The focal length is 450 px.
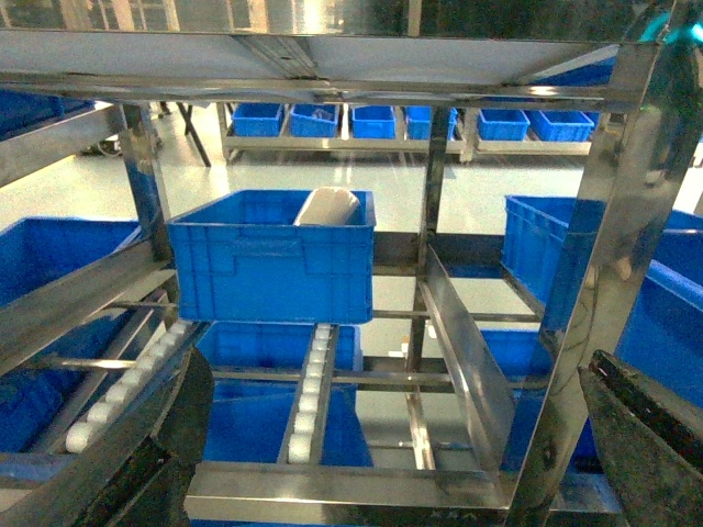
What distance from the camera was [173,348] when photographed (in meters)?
0.661

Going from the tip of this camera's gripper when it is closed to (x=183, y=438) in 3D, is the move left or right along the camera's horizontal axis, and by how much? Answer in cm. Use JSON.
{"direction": "left", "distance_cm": 4.4}

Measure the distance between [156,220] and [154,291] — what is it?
0.175 meters

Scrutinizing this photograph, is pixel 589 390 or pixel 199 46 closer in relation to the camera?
pixel 589 390

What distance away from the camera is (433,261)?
1.004 metres

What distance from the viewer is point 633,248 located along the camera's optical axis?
265 millimetres

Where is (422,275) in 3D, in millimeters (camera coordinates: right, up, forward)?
(144, -4, 1067)

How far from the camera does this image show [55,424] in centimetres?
81.9

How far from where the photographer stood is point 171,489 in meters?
0.084

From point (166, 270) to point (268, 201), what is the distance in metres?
0.305

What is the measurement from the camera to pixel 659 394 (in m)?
0.084

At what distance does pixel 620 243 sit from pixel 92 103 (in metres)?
1.004

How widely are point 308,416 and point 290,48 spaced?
0.385 m

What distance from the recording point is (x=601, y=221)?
25.8 centimetres

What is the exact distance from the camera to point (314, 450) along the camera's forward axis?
472 mm

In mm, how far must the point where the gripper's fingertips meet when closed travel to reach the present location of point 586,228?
218

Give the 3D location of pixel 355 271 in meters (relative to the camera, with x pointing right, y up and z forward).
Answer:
(-0.011, 0.003, 0.688)

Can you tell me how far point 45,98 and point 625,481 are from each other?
3.310 feet

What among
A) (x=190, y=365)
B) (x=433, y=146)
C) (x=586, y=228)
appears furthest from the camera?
(x=433, y=146)

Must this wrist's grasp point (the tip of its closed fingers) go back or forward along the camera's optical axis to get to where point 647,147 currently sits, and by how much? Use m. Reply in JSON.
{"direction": "forward", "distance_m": 0.134}

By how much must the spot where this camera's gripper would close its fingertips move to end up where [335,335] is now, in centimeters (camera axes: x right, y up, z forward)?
(-5.2, -7.8, 62.1)

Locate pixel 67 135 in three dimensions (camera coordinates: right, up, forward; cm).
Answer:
(-52.9, 24.8, 79.0)

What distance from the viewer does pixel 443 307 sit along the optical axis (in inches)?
32.83

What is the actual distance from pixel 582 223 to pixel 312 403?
379 mm

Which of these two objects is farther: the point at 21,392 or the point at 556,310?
the point at 21,392

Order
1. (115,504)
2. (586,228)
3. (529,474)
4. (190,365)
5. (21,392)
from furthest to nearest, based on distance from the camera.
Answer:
(21,392) > (529,474) > (586,228) > (190,365) > (115,504)

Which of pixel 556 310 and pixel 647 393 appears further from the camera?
pixel 556 310
